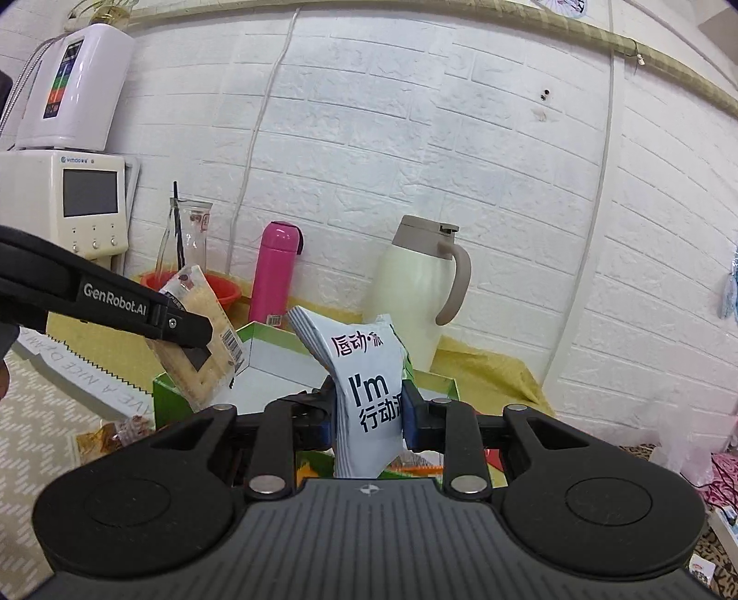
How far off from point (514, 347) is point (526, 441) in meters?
0.606

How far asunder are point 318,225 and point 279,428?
56.7cm

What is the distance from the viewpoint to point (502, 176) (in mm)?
562

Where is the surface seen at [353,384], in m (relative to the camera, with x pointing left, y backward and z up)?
(0.006, -0.114, -0.028)

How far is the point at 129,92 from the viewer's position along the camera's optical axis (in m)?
0.581

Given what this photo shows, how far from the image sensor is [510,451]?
78 millimetres

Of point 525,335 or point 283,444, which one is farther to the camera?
point 525,335

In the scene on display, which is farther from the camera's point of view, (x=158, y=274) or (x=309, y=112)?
(x=309, y=112)

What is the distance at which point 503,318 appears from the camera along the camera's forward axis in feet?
2.017

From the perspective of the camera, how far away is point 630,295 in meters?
0.572

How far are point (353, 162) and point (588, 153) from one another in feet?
1.512

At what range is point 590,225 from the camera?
559 millimetres

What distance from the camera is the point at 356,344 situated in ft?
0.405

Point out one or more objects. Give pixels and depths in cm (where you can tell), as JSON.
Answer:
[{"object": "green box", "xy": [168, 398], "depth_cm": 24.7}, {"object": "wrapped snack", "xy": [112, 431], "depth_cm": 21.8}, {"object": "white snack bag", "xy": [369, 383], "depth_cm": 11.9}, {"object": "water dispenser", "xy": [64, 203]}]

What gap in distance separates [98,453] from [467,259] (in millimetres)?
485

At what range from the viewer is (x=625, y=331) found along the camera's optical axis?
1.930 feet

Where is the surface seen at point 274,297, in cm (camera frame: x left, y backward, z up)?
(16.4, -55.9, 0.6)

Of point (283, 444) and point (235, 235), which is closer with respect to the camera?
point (283, 444)
